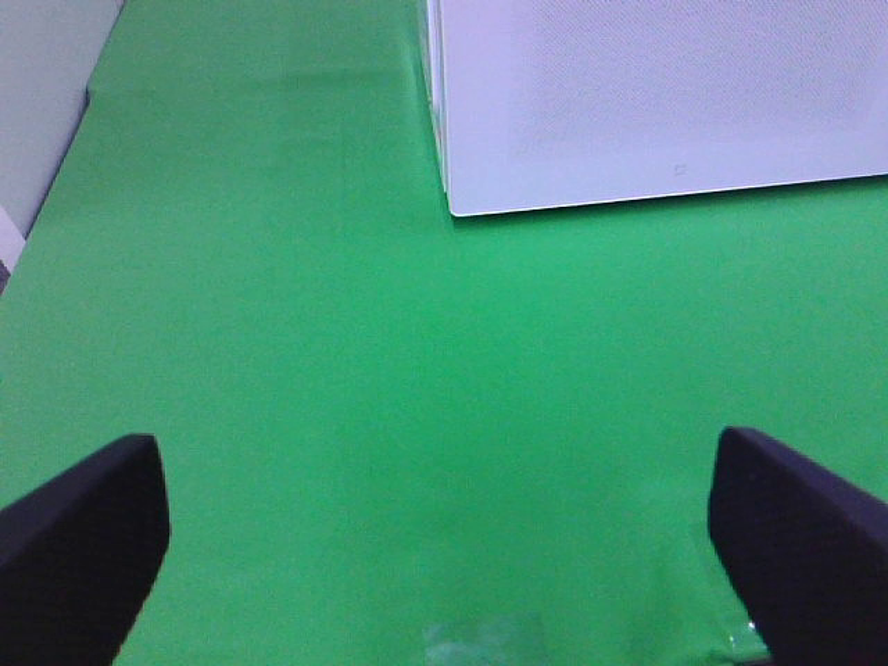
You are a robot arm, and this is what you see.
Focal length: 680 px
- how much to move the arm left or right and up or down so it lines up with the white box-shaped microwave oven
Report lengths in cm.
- Right: 9.3 centimeters, then up: 3.3 centimeters
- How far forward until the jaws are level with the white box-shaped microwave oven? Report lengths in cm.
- 38.7 centimeters
